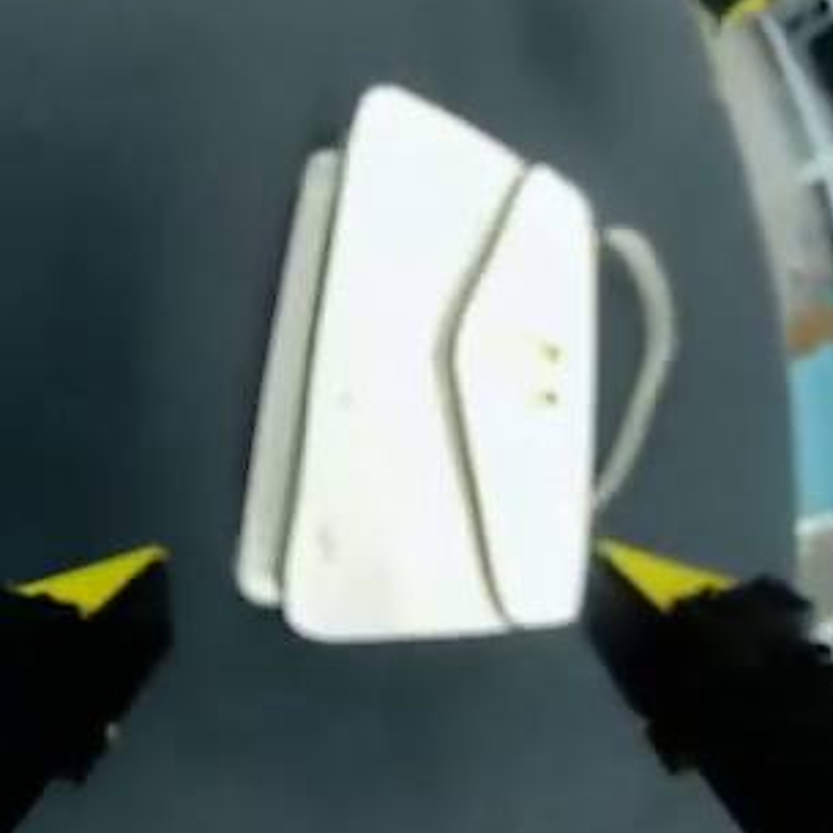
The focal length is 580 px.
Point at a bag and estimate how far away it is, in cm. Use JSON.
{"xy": [432, 402], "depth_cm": 19.7}
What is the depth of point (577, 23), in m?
0.399
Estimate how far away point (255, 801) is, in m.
0.186
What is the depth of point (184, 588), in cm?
20.1
